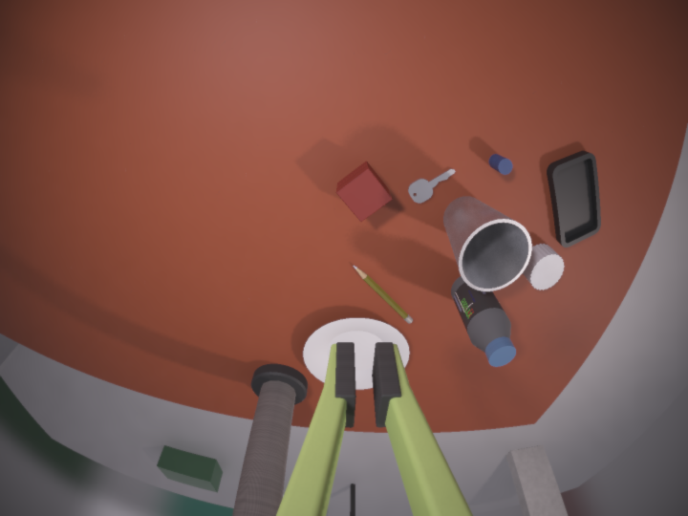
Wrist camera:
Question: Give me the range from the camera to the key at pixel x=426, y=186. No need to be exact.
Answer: 314 mm

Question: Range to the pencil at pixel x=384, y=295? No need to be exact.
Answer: 376 mm

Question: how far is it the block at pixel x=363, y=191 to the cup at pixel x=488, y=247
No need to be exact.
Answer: 146 mm

